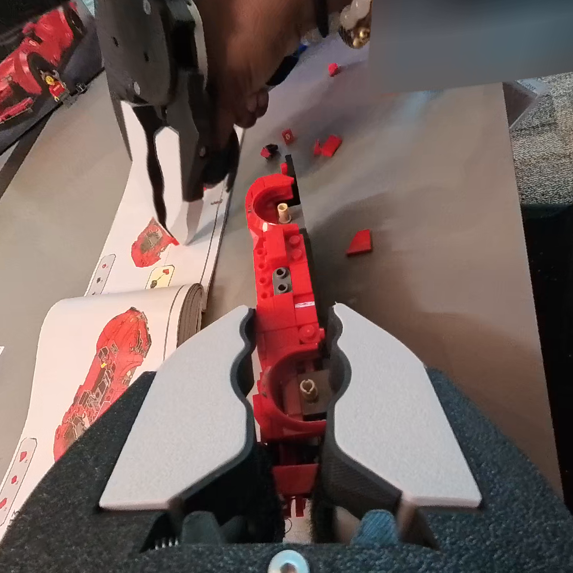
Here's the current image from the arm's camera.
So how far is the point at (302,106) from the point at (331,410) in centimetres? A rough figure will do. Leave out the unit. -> 31
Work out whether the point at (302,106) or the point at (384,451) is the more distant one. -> point at (302,106)
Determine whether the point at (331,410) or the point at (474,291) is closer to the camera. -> point at (331,410)
